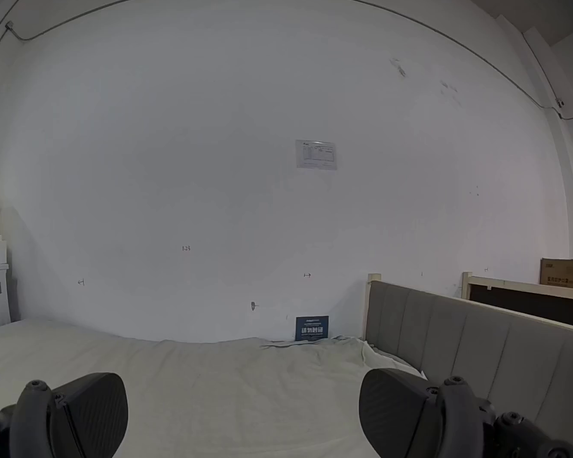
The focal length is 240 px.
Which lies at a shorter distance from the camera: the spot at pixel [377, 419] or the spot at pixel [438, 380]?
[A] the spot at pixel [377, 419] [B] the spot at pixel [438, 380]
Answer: [A] the spot at pixel [377, 419]
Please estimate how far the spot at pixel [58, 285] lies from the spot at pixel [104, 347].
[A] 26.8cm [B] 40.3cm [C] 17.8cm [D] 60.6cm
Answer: [D] 60.6cm
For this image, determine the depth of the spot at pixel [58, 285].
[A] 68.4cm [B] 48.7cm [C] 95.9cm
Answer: [C] 95.9cm
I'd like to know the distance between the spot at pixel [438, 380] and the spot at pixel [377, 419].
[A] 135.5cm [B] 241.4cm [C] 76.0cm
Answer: [C] 76.0cm
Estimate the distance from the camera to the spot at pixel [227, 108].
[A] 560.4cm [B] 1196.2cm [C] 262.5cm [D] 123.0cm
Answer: [D] 123.0cm
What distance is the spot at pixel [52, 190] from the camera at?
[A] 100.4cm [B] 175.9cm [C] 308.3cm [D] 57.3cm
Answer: [A] 100.4cm
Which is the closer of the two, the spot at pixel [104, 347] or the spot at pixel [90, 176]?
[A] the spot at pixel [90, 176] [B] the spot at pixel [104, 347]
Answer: [B] the spot at pixel [104, 347]
